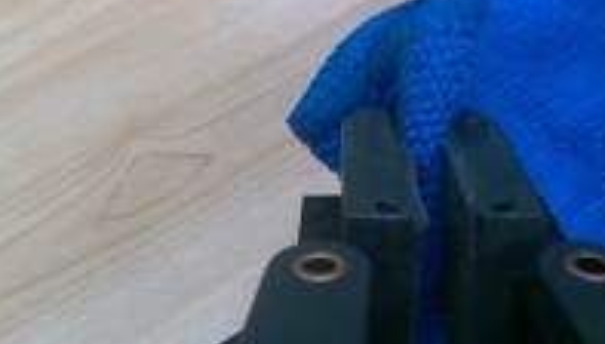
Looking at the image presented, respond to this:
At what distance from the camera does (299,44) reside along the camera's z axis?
0.660ft

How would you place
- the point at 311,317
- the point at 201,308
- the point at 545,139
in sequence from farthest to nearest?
the point at 201,308 > the point at 545,139 > the point at 311,317

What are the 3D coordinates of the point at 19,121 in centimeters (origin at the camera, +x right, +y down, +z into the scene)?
(-7.8, -1.4, 19.0)

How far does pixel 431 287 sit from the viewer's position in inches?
3.57

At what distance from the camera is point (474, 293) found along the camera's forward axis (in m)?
0.076

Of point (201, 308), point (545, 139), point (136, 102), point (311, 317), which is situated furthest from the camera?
point (136, 102)

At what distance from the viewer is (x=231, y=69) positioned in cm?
19.7

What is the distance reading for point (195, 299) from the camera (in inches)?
6.51

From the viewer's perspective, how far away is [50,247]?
0.565ft

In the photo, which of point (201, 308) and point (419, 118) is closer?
point (419, 118)

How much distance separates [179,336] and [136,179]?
0.144 ft

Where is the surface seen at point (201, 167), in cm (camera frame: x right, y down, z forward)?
(-2.7, -0.2, 18.2)

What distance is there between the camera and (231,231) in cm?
17.3

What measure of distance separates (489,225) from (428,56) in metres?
0.029

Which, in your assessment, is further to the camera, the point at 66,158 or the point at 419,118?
the point at 66,158

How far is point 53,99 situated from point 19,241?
0.042 meters

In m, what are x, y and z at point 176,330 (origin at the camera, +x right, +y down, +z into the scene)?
(-0.029, 0.037, 0.162)

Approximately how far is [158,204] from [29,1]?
0.085 metres

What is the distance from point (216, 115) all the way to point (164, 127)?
1.5cm

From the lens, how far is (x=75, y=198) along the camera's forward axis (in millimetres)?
178

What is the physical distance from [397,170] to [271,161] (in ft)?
0.332

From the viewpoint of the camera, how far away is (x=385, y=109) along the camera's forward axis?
0.100 m

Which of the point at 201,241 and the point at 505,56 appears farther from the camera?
the point at 201,241
